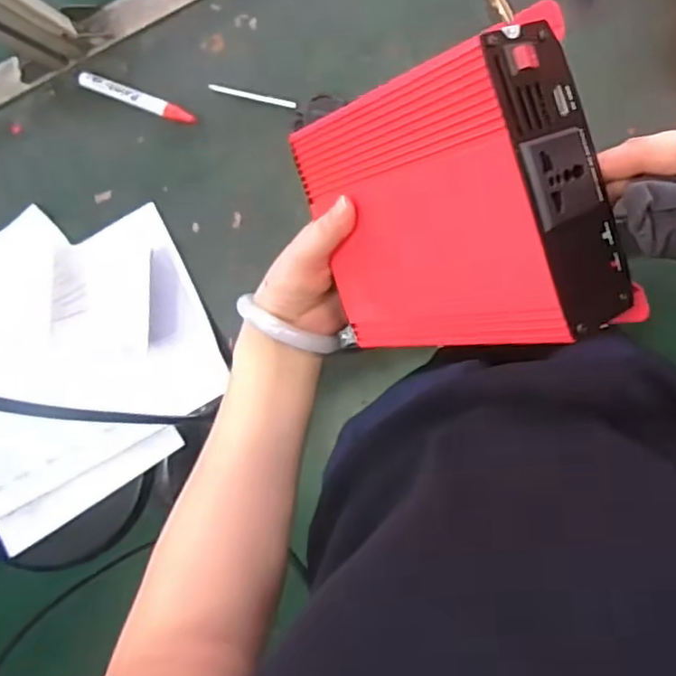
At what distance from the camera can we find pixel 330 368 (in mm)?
629

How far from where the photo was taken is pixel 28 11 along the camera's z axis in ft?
1.933

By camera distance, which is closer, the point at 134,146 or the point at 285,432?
the point at 285,432

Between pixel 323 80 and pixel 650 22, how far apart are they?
331 mm

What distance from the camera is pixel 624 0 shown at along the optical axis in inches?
21.82

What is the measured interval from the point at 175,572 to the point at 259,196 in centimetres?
36.6

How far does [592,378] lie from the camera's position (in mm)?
432

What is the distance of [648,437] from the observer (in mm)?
291

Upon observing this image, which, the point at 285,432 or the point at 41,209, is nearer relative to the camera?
the point at 285,432

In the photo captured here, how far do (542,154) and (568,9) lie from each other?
16.19 inches

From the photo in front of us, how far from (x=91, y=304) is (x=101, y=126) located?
0.183m

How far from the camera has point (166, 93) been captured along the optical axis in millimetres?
669

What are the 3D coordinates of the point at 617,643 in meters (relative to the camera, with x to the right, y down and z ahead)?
(0.083, 0.088, 0.197)

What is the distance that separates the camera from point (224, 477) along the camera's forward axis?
1.394 ft

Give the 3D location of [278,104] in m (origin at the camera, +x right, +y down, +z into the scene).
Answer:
(-0.058, -0.237, 0.630)

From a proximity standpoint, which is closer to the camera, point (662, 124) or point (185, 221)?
point (662, 124)

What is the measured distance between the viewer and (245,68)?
0.639 meters

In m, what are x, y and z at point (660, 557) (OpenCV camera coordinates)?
(0.107, 0.071, 0.214)

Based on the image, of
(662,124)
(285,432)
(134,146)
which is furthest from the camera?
(134,146)

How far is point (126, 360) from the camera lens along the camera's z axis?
0.659m

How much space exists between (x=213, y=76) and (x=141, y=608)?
0.480 metres

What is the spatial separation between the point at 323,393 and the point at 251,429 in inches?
7.95

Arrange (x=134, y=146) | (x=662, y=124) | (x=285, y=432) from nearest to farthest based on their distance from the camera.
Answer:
(x=285, y=432)
(x=662, y=124)
(x=134, y=146)
